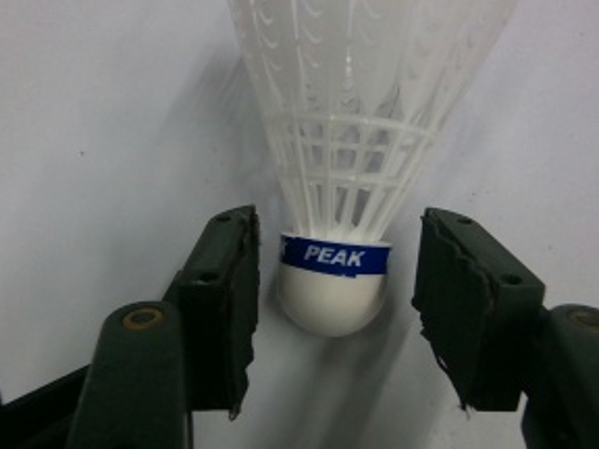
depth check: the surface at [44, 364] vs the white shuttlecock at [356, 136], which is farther The surface at [44, 364]
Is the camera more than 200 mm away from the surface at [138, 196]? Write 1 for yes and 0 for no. 0
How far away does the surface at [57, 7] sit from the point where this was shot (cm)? 13.7 cm
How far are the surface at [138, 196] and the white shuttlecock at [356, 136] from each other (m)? 0.067 m
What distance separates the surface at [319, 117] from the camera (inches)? 3.4 in
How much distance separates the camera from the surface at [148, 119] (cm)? 12.8 cm
